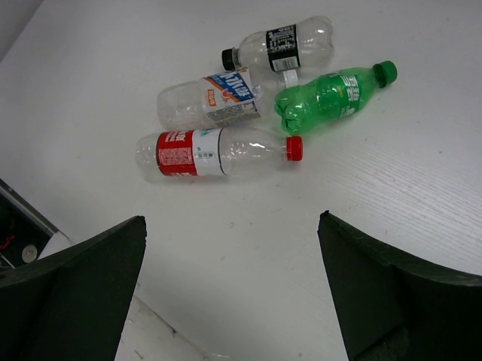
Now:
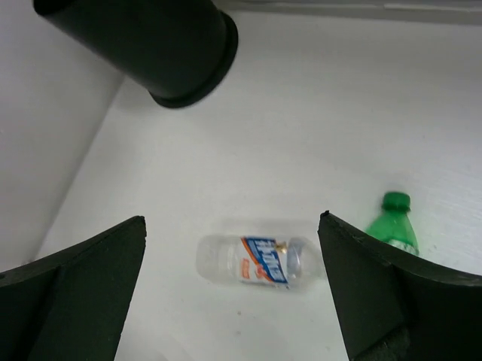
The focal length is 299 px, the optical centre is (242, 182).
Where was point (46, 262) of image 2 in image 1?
on the gripper
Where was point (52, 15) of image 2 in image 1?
out of view
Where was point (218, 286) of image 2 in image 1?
hidden
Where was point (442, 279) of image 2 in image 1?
on the gripper
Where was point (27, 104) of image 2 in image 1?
out of view
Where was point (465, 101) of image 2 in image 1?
out of view
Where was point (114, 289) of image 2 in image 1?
on the gripper
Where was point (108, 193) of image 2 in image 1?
[53, 60]
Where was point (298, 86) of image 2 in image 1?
out of view
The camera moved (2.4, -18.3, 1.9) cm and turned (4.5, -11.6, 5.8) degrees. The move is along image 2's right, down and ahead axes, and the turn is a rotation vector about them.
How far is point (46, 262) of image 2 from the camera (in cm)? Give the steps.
Match in image 1: it moves with the camera, so can't triangulate
Depth: about 8.9 cm
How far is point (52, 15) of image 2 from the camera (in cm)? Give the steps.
Match in image 1: out of view, so can't triangulate
Depth: about 38.2 cm
